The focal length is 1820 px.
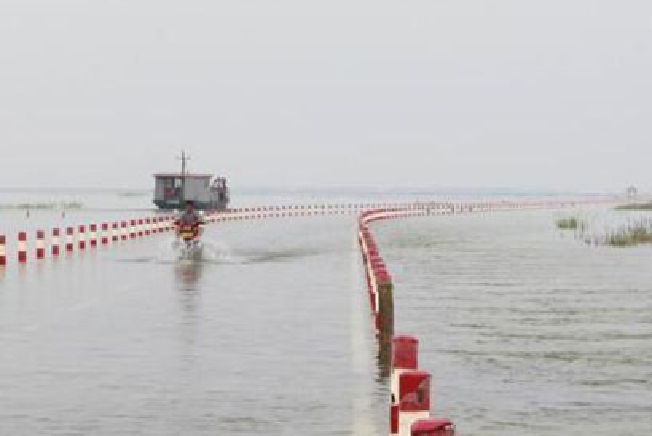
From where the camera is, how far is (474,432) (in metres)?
14.3

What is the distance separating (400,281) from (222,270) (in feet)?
15.8

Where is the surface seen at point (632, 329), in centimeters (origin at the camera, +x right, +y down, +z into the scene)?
(433, 158, 2566)

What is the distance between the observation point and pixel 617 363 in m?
20.5

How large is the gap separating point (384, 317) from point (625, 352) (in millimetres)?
3756

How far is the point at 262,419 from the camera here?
14.7 meters

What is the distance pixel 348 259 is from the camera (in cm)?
4579

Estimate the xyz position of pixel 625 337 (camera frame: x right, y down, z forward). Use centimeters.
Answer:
(400, 160, 2417)

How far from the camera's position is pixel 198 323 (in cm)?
2492

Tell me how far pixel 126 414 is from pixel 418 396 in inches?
200

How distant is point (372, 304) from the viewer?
87.1ft

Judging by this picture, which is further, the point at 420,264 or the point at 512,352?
the point at 420,264

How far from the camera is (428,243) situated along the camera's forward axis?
194 feet

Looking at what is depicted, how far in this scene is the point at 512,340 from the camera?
76.2 feet

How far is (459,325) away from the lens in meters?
25.8

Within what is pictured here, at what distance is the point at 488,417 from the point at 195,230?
29956 millimetres

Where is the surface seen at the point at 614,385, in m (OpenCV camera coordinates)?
(2.88, 1.67, 18.08)

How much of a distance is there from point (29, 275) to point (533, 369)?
20.5 metres

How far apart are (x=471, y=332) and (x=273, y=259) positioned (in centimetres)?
2157
